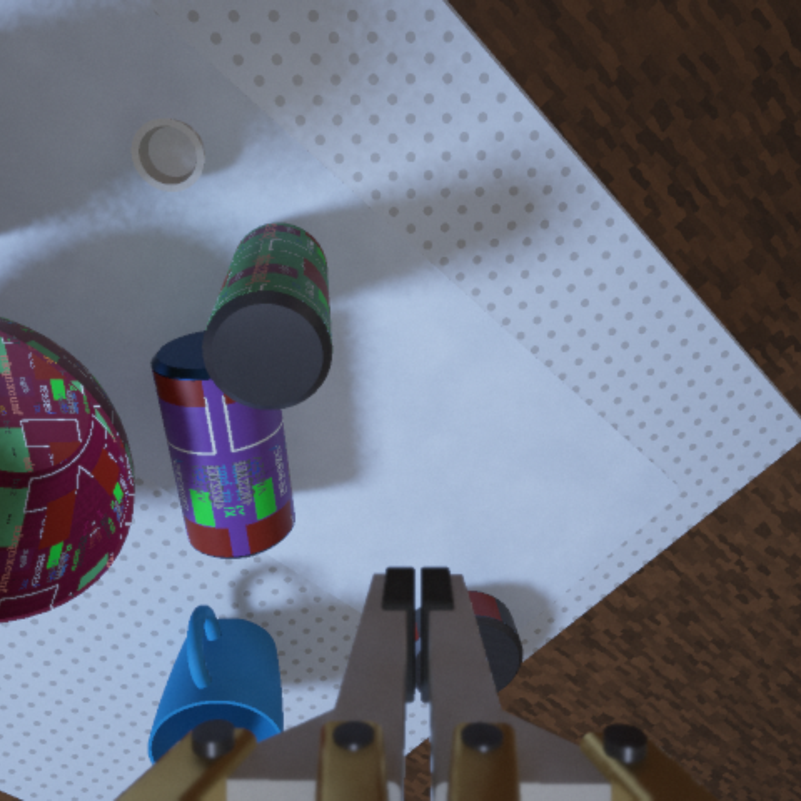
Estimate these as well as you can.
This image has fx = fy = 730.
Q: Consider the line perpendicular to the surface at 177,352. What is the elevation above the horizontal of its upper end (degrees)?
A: 0 deg.
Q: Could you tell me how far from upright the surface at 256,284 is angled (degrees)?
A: 1 deg.
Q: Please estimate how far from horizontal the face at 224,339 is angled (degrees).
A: 1 deg.
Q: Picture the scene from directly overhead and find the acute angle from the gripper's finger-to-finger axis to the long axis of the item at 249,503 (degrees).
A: 88 deg.
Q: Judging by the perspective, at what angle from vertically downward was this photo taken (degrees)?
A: 27 deg.
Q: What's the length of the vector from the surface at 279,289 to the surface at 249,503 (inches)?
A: 6 inches.
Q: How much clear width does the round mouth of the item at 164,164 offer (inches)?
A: 1 inch.
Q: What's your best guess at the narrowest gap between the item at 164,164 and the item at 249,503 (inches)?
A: 3 inches.
